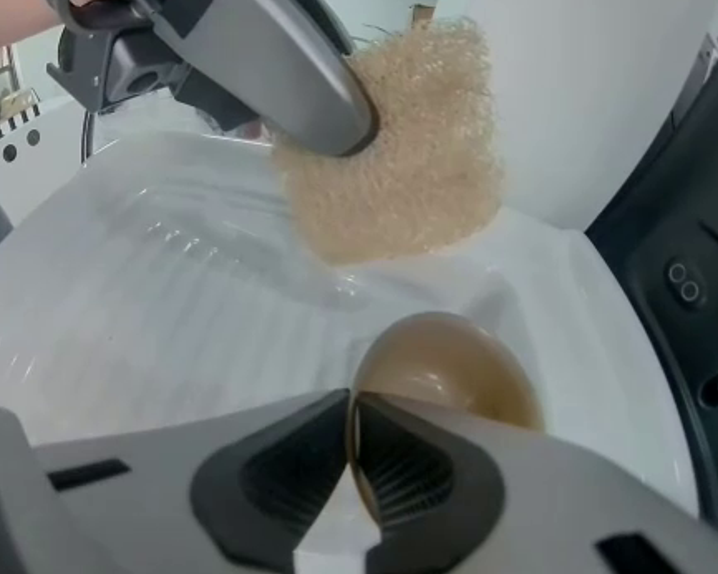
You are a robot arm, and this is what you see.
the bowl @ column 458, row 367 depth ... 0.141 meters
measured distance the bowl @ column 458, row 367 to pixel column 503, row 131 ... 0.202 meters
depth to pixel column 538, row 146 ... 0.184 meters
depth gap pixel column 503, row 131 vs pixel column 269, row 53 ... 0.116 meters
